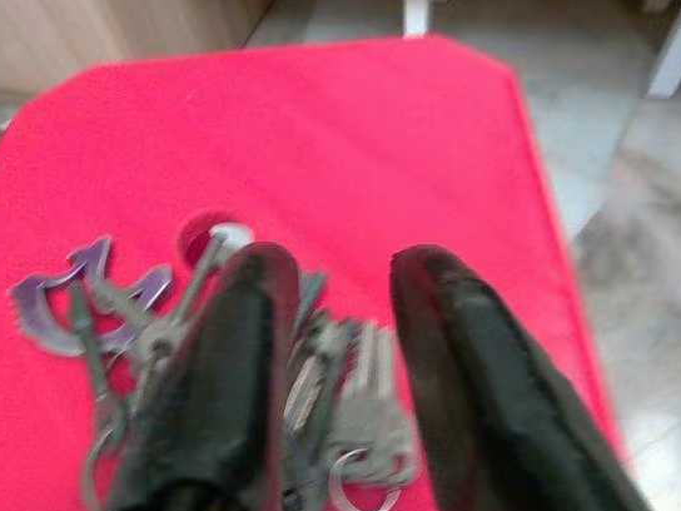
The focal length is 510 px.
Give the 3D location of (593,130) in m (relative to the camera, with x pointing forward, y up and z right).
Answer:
(0.780, 0.191, 0.387)

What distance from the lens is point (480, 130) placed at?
0.219 m

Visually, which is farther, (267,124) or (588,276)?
(588,276)

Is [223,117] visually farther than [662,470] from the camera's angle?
No

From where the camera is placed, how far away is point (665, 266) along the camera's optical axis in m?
0.648

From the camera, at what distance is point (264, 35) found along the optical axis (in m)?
1.005

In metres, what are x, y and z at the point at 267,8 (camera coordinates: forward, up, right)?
(1.032, 0.515, -0.153)

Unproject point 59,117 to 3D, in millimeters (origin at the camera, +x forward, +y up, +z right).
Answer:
(255, 71, -145)

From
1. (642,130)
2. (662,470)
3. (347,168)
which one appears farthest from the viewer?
(642,130)

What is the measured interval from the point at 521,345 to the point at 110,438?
0.456 feet

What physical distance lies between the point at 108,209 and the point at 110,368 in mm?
72

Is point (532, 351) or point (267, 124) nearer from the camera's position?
point (532, 351)

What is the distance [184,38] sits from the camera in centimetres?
80.9

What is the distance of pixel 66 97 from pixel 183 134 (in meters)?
0.082

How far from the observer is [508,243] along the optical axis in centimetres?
18.8

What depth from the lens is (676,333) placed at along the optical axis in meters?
0.598

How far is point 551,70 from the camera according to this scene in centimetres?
84.8

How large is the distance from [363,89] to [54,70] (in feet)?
2.492

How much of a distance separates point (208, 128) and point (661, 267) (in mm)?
625

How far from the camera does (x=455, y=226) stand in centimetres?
19.4

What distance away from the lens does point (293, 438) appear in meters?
0.161

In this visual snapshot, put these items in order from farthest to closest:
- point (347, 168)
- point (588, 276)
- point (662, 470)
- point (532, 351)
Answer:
point (588, 276) > point (662, 470) > point (347, 168) > point (532, 351)
